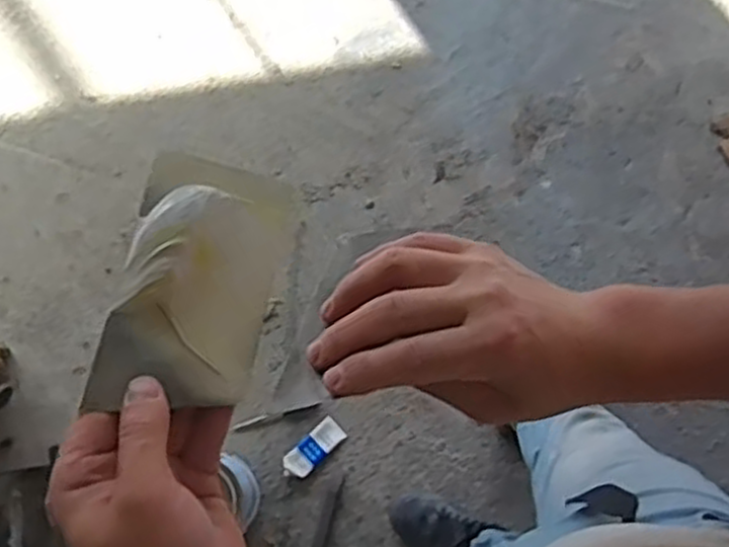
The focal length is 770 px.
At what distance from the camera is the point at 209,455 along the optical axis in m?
0.389

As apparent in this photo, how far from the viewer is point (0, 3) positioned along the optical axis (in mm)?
1779

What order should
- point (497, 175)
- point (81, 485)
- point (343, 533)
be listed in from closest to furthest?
1. point (81, 485)
2. point (343, 533)
3. point (497, 175)

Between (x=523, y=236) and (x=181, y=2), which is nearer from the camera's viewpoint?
(x=523, y=236)

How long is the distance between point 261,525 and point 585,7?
133.0 cm

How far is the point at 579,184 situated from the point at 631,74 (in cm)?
29.1

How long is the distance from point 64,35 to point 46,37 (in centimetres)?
4.3

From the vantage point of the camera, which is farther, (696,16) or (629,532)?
(696,16)

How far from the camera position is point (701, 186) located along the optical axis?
162.3 centimetres

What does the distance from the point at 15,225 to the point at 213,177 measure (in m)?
1.420

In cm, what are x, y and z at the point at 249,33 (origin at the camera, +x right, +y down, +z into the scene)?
(-25.9, -54.0, 174.5)

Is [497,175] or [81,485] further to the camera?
[497,175]

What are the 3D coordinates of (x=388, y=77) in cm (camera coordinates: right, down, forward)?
(5.3, -43.3, 171.3)

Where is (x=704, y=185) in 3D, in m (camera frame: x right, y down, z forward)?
(0.712, -0.184, 1.623)

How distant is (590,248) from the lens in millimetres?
1565

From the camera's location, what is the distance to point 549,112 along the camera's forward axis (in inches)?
66.04

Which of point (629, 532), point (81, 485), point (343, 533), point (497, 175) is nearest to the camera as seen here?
point (81, 485)

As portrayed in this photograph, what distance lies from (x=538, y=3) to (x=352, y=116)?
52.3 centimetres

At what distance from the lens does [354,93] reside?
5.592ft

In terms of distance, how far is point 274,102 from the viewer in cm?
171.9

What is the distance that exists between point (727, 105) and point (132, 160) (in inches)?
50.70

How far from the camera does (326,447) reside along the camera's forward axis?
1.534 meters

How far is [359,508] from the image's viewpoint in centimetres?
151.2
